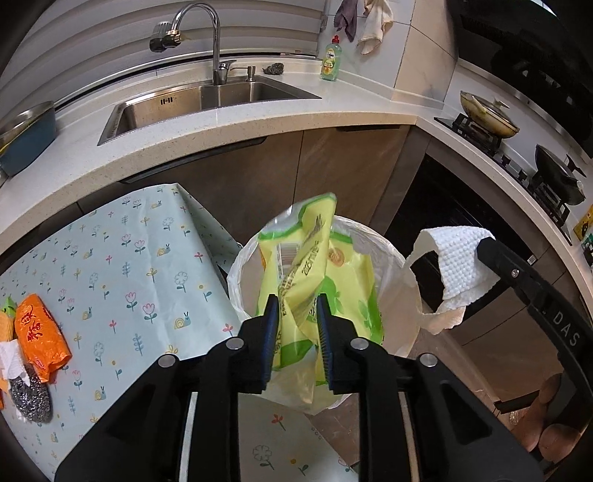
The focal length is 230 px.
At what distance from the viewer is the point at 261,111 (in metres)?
0.411

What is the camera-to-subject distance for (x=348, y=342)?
0.261 ft

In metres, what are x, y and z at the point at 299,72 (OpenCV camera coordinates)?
(0.009, -0.800, 0.871)

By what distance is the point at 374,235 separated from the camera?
1.094 feet

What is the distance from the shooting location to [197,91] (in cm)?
63.8

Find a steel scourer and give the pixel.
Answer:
[30, 397]

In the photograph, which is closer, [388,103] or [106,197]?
[106,197]

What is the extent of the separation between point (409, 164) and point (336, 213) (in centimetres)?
36.8

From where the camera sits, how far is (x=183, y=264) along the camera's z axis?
239 millimetres

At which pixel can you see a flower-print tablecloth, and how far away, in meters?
[122, 267], 0.222 meters

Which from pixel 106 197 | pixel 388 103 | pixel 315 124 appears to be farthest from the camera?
pixel 388 103

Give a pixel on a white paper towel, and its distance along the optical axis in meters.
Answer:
(456, 260), 0.129 meters

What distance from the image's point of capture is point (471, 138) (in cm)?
66.9

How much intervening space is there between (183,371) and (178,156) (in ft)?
1.233

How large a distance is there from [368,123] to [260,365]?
25.53 inches

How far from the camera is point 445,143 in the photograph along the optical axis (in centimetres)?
61.9

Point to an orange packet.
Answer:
[41, 337]

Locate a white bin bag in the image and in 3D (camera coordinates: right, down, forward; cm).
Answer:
(393, 297), at (14.8, 8.7, 32.4)

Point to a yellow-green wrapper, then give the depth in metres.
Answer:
(315, 267), 0.114 metres

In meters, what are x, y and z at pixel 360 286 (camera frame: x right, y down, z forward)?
(0.049, 0.035, 0.170)

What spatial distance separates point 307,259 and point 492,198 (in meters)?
0.799

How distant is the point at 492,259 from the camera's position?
0.361 ft

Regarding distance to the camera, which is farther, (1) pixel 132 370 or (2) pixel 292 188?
(2) pixel 292 188
